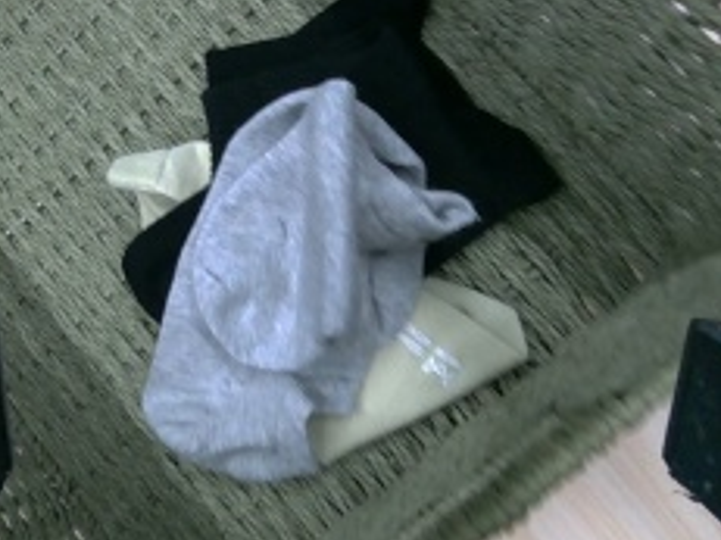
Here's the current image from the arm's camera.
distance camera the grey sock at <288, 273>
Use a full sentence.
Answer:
The range from the camera to the grey sock at <288, 273> is 23.1 cm.
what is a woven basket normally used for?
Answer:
Holding or storing things
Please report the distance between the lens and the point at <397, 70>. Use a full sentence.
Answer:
The distance from the camera to the point at <397, 70> is 24.7 cm.
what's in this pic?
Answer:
A few crumpled pieces of grey, black and cream fabric piled together in a greenish woven basket.
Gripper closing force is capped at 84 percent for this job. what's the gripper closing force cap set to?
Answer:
The closing force cap is 84 percent.
